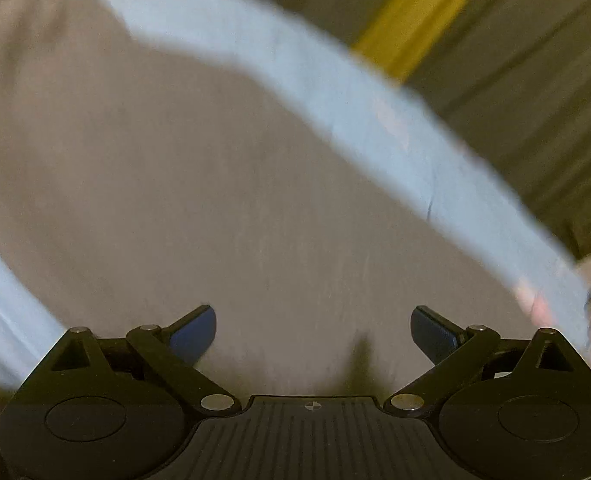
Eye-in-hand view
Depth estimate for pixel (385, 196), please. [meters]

approx. 0.312 m

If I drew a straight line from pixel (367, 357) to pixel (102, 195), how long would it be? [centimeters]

approx. 19.4 cm

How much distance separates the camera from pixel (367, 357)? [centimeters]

approx. 20.4 cm

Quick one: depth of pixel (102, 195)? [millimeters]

approx. 159 mm

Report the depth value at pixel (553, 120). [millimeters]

approx. 943 mm

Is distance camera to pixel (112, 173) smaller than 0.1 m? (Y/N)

N

